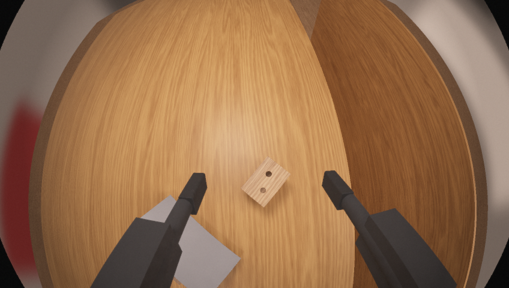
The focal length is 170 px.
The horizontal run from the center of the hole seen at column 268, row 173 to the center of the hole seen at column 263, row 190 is 2.7 cm.
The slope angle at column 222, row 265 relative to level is 35 degrees.
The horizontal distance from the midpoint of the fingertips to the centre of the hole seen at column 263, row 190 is 0.2 cm.
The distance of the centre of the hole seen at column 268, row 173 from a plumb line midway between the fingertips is 2.7 cm.
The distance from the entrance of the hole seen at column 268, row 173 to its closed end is 1.3 cm.
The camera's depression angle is 72 degrees.
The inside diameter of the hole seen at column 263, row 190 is 0.9 cm.
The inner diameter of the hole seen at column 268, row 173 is 1.0 cm.
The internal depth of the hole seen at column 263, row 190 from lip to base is 0.6 cm.
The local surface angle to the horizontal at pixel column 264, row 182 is 0 degrees.
